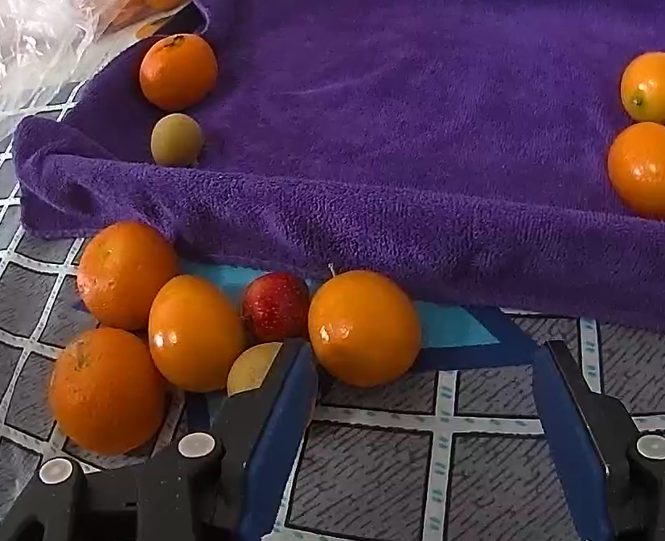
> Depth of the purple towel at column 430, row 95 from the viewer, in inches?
8.1
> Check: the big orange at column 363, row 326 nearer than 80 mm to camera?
No
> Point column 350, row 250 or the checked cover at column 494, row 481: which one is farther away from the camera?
point column 350, row 250
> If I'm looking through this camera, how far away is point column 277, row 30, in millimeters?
275
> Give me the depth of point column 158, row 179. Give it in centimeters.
16.3
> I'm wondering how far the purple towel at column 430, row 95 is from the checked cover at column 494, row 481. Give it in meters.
0.161
